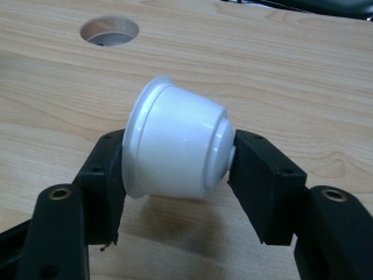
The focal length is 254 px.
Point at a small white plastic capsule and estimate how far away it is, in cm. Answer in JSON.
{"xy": [176, 145], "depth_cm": 8.0}
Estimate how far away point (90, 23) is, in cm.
22.5
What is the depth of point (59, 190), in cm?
6.8
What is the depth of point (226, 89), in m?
0.172
